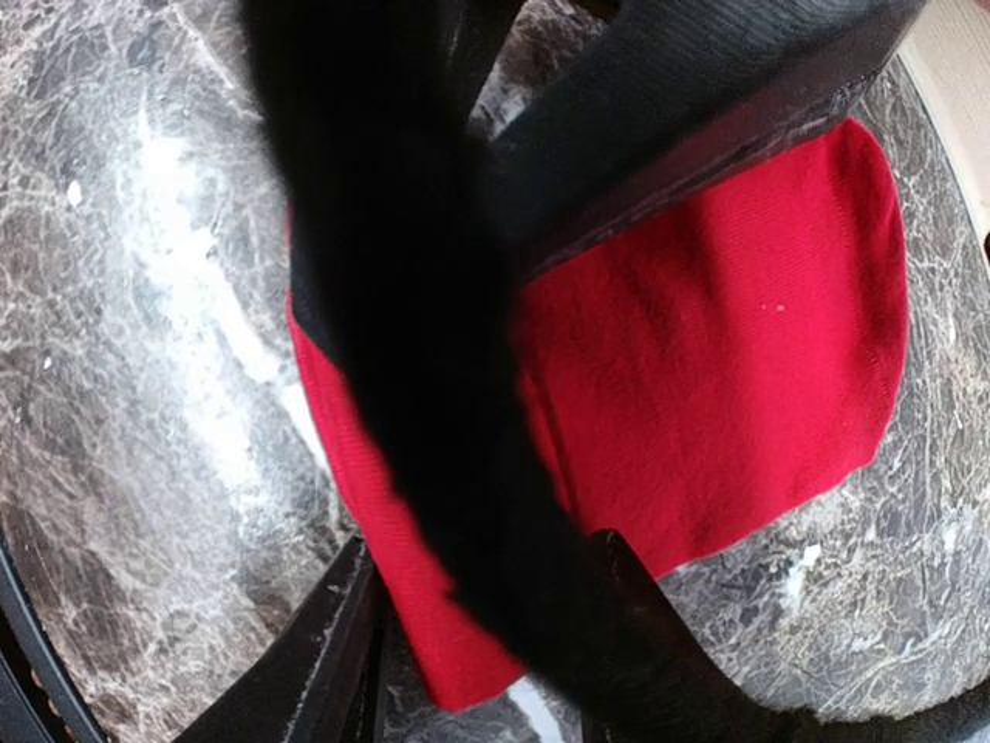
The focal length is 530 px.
Q: Work out how far left or right the red fabric at [713, 359] is from the claw.
[A] 43 mm to the right
[B] 43 mm to the left
A: A
Q: Approach-axis distance from fingertips to the red fabric at [713, 359], please.
[A] 64 mm
[B] 30 mm
A: B
